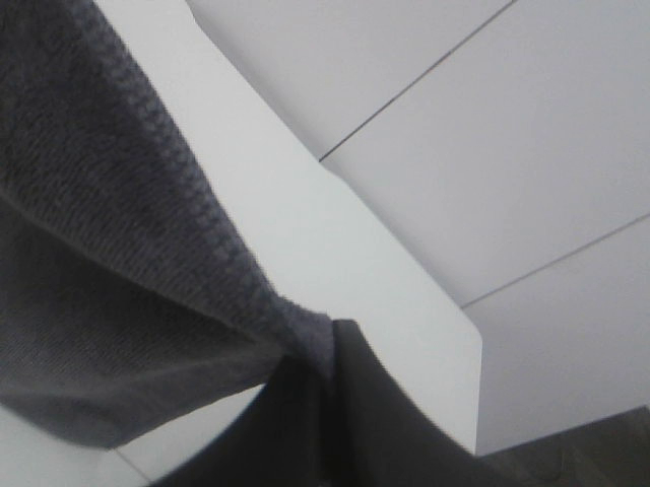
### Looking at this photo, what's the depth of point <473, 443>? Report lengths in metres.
It's about 0.70 m away.

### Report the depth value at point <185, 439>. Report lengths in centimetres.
41 cm or so.

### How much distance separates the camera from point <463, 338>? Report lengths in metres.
Point <463, 338> sits about 0.83 m away.

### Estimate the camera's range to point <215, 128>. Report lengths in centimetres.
About 64 cm from the camera.

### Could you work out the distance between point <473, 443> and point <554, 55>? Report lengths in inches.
It's about 20 in.

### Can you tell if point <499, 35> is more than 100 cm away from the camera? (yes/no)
no

